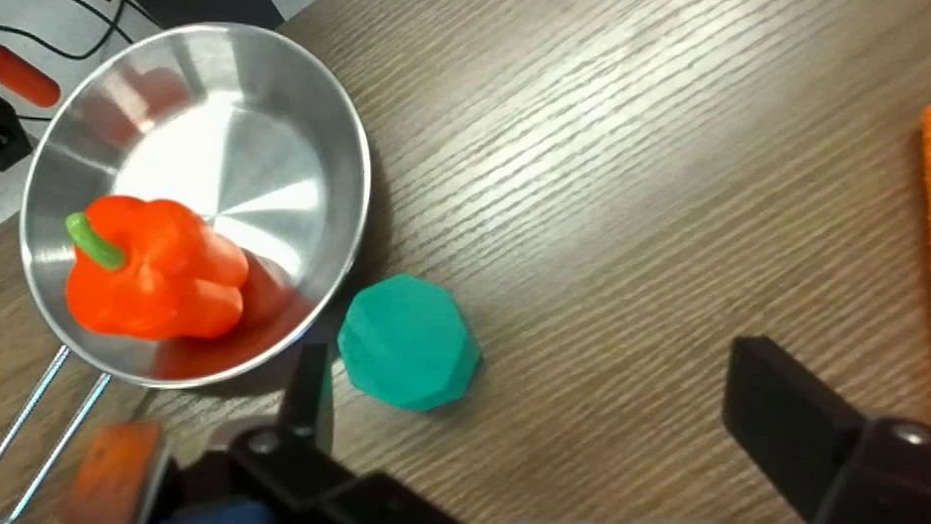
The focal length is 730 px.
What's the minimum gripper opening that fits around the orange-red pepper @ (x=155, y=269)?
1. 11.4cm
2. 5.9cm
2
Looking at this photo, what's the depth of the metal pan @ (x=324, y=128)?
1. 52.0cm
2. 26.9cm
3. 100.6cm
2
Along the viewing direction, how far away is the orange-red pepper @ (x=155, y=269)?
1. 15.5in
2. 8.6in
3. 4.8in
2
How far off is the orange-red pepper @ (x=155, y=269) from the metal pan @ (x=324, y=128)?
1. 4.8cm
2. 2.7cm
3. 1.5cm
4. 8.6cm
4
